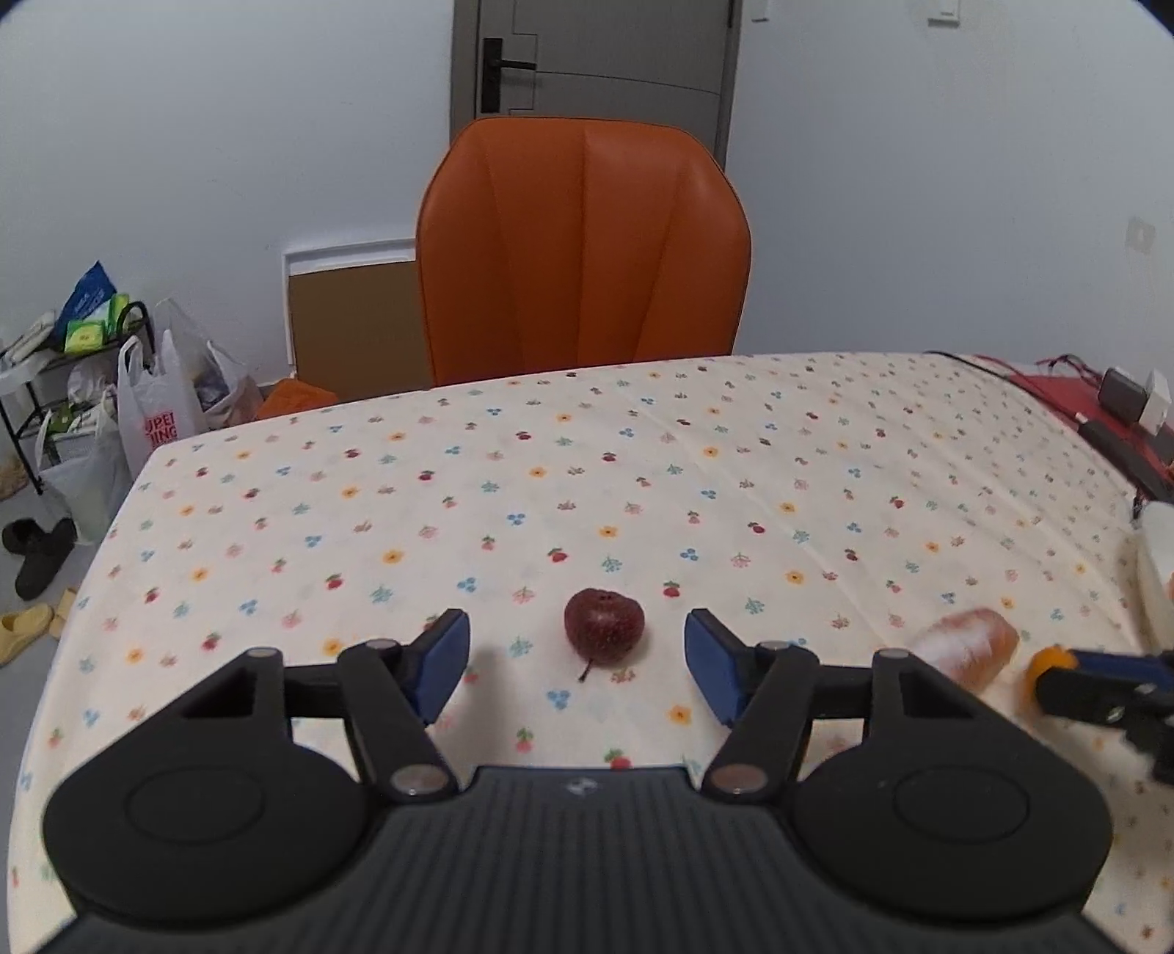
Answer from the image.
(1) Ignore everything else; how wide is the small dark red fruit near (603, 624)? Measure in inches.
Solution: I'd estimate 1.0in.
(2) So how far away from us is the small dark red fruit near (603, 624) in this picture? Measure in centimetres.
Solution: The depth is 16.7cm.
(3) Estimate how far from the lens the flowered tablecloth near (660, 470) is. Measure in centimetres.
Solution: It's roughly 26.3cm from the lens.
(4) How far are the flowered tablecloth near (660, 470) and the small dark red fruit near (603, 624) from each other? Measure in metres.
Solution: Straight line: 0.113m.
